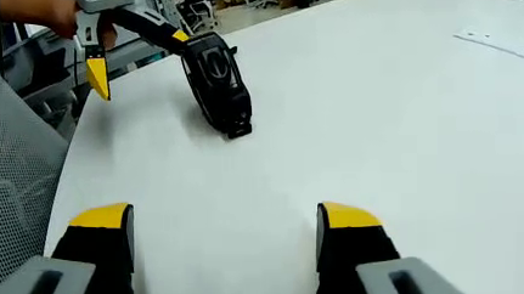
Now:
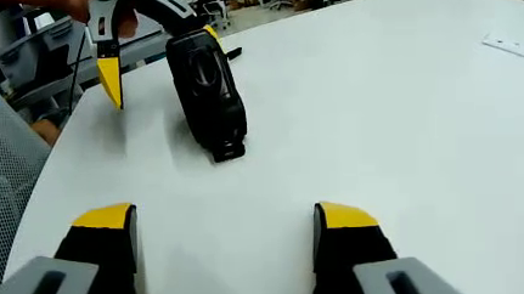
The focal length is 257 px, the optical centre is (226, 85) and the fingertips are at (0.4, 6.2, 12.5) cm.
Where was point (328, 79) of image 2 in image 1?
[318, 71]
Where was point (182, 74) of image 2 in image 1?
[198, 69]
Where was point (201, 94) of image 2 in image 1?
[215, 84]
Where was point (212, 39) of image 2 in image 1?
[220, 40]
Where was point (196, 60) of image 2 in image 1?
[211, 57]
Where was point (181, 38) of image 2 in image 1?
[195, 39]
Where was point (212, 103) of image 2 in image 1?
[222, 92]
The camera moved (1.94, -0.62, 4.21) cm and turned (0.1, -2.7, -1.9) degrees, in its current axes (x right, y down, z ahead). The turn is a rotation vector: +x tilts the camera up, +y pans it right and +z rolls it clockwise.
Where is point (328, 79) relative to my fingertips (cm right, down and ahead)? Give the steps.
Same point in image 1: (318, 71)
Lens distortion: small
Corrected for the turn = (318, 71) rotated by (-0.1, 2.7, 1.9) degrees = (332, 75)
Shift in x = 332 − 328 = 4 px, too small to triangulate
Estimated depth ≈ 25.8 cm
Right of the camera ≈ 10.8 cm
Down from the camera ≈ -0.7 cm
Offset = (right, down, depth) − fingertips = (10.8, -0.7, 25.8) − (0.4, 6.2, 12.5) = (10.4, -6.9, 13.3) cm
Between the fingers? no
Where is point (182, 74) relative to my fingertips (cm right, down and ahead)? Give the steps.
Same point in image 1: (198, 69)
Lens distortion: small
Corrected for the turn = (198, 69) rotated by (-0.1, 2.7, 1.9) degrees = (211, 69)
Shift in x = 211 − 182 = 29 px
Pixels from centre = 211 − 226 = -15 px
Depth = (focal length × move right − pixels from centre × move ahead) / shift = (257 × 1.94 − (-15) × 4.21) / 29 = (498.58 − (-63.15)) / 29 = 561.73 / 29 = 19.4 cm
Right of the camera = (x − centre x) × depth / focal length = (182 − 226) × 19.4 / 257 = -3.3 cm
Down from the camera = (y − centre y) × depth / focal length = (74 − 85) × 19.4 / 257 = -0.8 cm
Offset = (right, down, depth) − fingertips = (-3.3, -0.8, 19.4) − (0.4, 6.2, 12.5) = (-3.7, -7.0, 6.9) cm
Between the fingers? no
